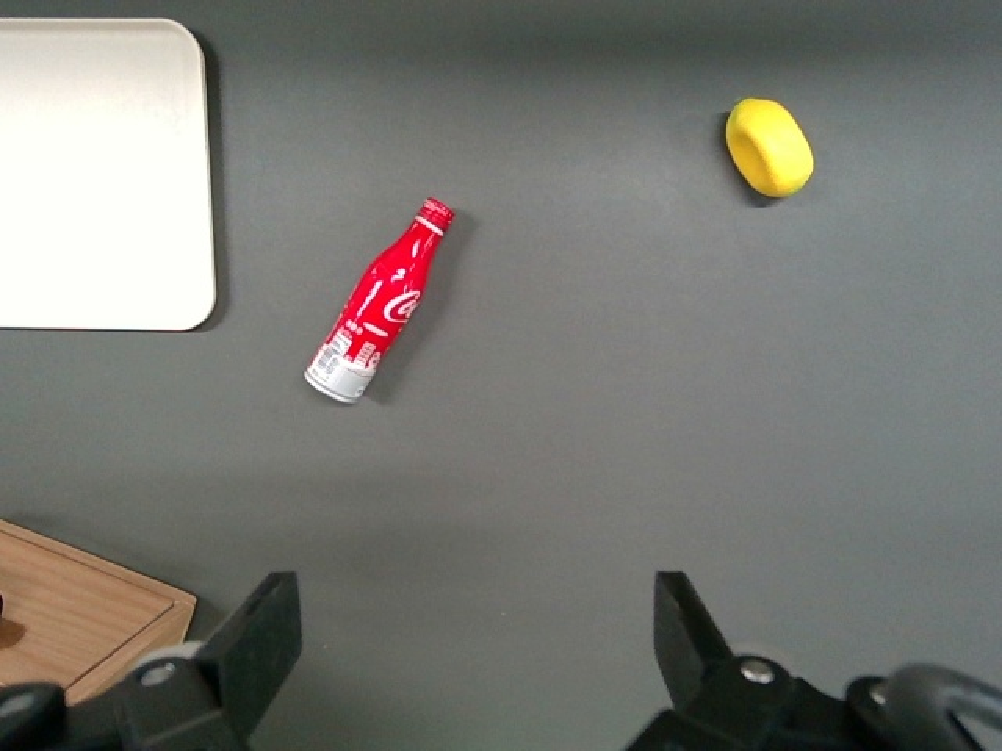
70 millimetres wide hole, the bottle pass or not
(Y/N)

Y

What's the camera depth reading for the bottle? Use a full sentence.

In camera coordinates, the bottle has a depth of 493 millimetres.

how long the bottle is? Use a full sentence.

The overall length of the bottle works out to 185 millimetres.

